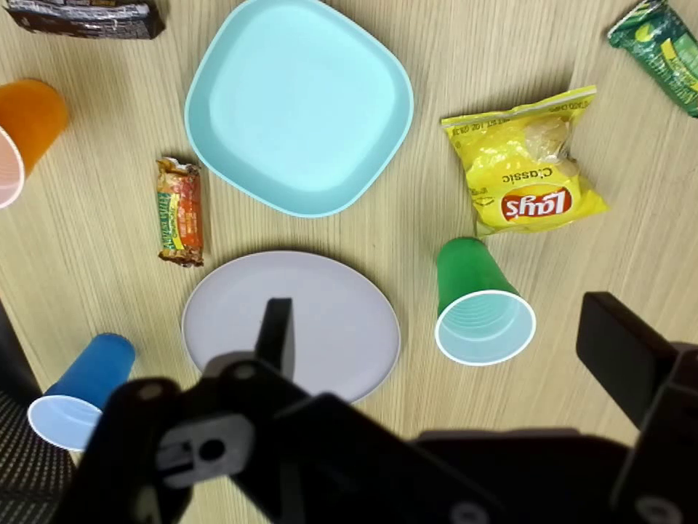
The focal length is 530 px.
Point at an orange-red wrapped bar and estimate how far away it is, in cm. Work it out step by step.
Pixel: (181, 213)
Opposite edges: (158, 212), (202, 210)
Apparent size = sqrt((202 - 158)**2 + (212 - 210)**2) = 44 px
Actual size ~ 4.3 cm
Distance from the camera = focal length * actual size / apparent size = 530 * 4.3 / 44 = 51.8 cm
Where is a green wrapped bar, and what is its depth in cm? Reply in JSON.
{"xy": [673, 61], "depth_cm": 45.2}
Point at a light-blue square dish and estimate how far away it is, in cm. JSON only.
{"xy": [303, 109], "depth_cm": 50.2}
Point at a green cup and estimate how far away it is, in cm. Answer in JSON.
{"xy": [467, 270], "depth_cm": 52.4}
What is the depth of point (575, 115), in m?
0.471
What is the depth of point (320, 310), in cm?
63.3
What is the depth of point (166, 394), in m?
0.107
